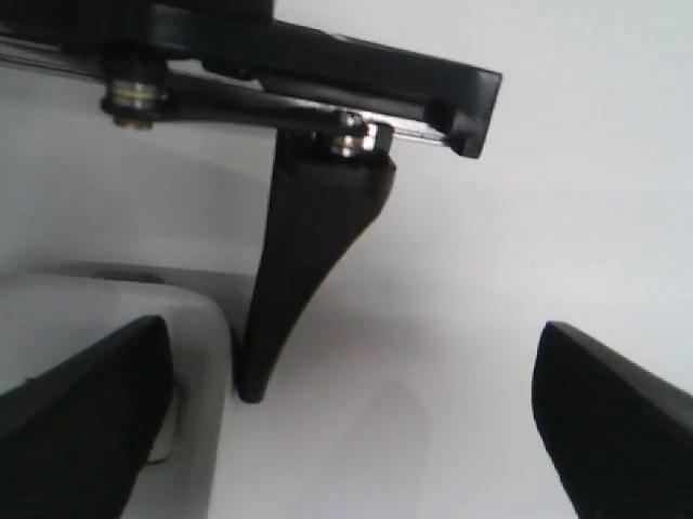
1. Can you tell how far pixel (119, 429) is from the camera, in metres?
0.098
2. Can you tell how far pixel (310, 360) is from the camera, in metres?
0.156
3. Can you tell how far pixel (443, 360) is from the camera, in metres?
0.161
